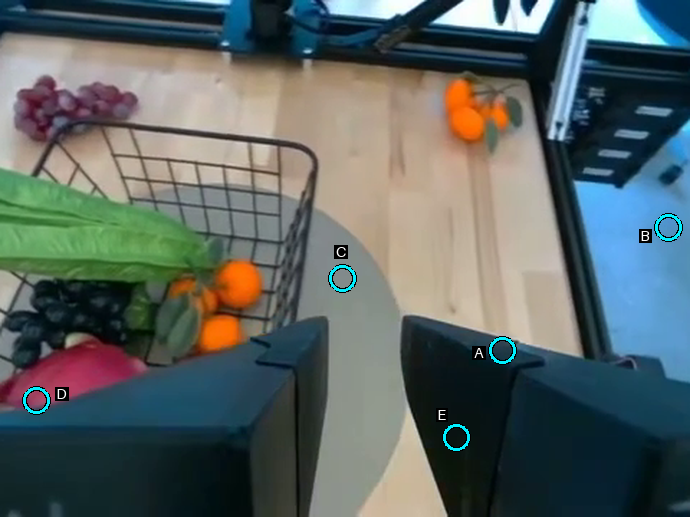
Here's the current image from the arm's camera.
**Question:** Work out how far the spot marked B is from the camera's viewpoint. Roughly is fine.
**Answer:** ~1516 mm

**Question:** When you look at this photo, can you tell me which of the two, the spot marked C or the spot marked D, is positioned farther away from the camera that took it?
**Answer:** the spot marked C

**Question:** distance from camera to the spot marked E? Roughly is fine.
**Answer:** ~79 mm

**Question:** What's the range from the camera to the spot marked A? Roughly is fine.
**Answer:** ~72 mm

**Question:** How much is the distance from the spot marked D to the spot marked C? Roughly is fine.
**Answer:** ~281 mm

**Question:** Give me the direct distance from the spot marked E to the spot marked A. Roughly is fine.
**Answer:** ~19 mm

